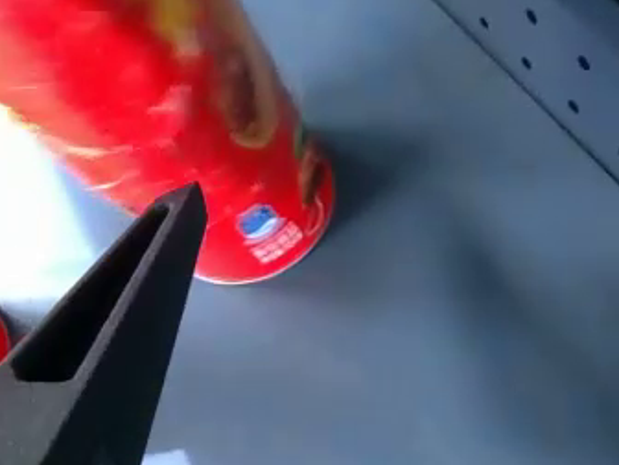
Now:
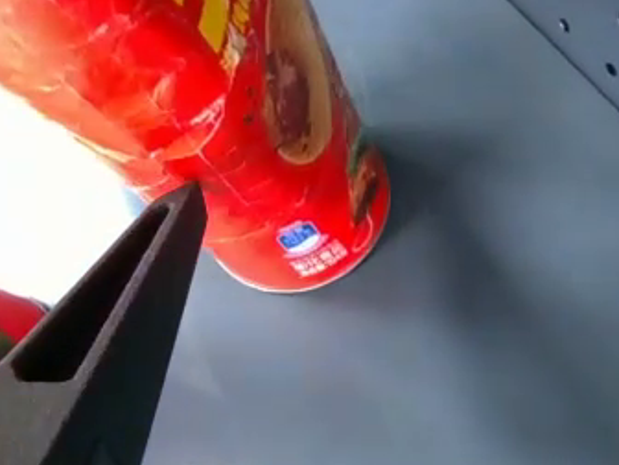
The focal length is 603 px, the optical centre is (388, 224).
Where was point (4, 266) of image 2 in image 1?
out of view
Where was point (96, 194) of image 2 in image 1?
[43, 196]
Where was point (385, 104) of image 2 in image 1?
[324, 106]
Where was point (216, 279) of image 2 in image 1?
hidden
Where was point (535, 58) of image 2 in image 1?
[460, 55]
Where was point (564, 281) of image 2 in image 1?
[489, 261]
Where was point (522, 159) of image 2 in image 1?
[449, 150]
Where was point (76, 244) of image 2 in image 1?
[23, 245]
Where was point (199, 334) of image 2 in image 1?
hidden
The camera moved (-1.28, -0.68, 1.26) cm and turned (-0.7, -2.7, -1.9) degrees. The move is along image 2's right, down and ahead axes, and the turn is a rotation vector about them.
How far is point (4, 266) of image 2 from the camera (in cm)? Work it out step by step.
In image 1: out of view, so can't triangulate
Depth by eye ≈ 22.3 cm
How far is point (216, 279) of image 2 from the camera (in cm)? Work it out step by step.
In image 1: hidden, so can't triangulate
Depth by eye ≈ 21.2 cm
